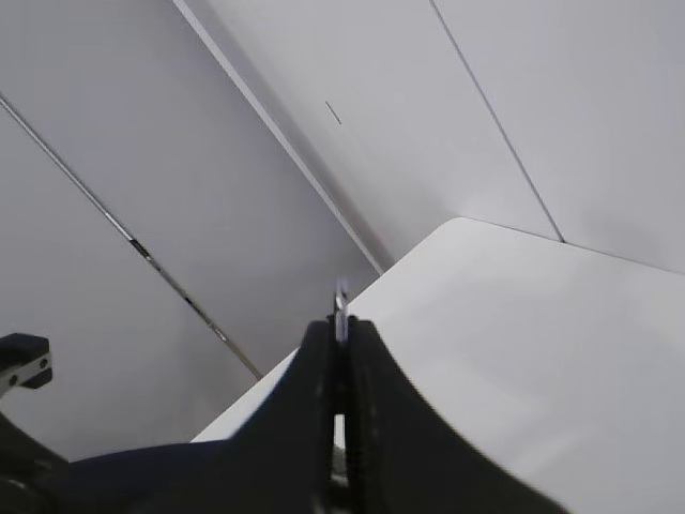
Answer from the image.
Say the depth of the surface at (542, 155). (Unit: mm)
It's roughly 462 millimetres from the lens.
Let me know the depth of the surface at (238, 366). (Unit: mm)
About 1143 millimetres.
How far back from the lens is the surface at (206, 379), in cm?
The camera is 111 centimetres from the surface at (206, 379).
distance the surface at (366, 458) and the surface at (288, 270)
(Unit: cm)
My estimate is 112 centimetres.
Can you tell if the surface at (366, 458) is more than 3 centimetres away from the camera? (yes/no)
Yes.
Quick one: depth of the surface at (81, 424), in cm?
It's roughly 102 centimetres from the lens.
